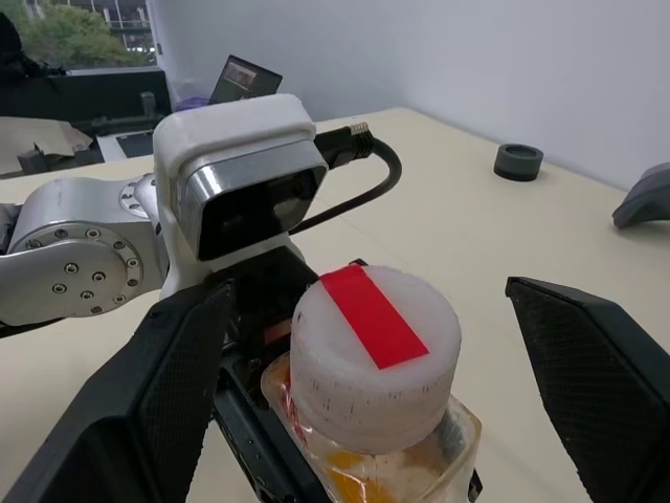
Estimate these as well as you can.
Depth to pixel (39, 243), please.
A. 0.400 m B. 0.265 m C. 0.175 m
C

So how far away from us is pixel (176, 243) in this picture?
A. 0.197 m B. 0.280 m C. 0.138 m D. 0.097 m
C

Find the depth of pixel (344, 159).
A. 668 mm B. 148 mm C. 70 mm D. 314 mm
B

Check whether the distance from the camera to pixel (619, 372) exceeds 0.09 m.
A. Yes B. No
B

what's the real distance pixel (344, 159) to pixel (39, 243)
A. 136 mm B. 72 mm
A

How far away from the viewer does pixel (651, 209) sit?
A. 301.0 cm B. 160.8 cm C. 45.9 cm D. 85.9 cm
C

